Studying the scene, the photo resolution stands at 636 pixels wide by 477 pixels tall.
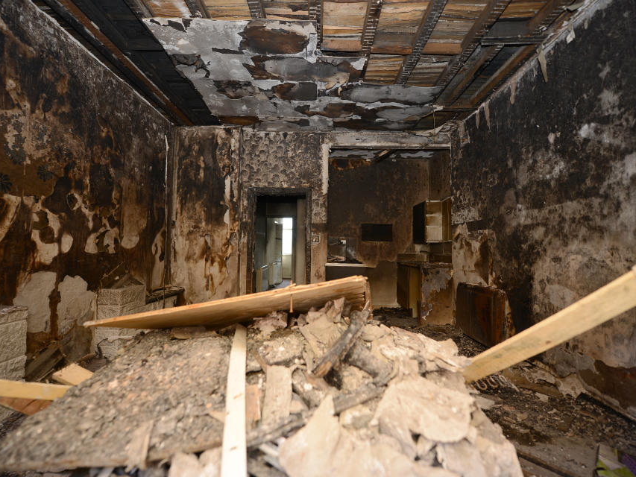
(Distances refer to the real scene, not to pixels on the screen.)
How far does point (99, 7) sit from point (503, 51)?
3789 mm

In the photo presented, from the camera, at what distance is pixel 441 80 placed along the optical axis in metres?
3.34

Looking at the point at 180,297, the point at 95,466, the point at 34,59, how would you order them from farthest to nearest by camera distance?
1. the point at 180,297
2. the point at 34,59
3. the point at 95,466

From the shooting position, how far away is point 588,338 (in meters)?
2.34

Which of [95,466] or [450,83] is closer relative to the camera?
[95,466]

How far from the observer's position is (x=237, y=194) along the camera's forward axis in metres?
4.80

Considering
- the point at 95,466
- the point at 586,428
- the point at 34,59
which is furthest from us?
the point at 34,59

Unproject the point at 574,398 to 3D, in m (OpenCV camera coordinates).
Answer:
(2.24, 1.40, 2.40)

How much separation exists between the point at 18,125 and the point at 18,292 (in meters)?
1.39

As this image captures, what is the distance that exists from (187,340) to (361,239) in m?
5.13

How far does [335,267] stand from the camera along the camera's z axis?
612 cm

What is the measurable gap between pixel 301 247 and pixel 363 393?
609cm

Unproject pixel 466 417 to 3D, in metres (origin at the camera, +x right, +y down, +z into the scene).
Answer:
(0.62, 0.75, 1.15)

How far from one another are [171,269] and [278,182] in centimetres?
237

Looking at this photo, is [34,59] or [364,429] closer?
[364,429]

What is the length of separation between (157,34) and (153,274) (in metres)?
3.22

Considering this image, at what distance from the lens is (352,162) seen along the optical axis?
21.0 ft

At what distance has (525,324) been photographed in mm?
3037

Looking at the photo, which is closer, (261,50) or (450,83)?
(261,50)

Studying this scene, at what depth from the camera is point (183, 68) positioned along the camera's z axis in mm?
3208

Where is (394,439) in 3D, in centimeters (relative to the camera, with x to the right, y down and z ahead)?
(30, 78, 107)

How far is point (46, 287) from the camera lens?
2.58 metres

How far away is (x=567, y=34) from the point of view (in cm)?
249
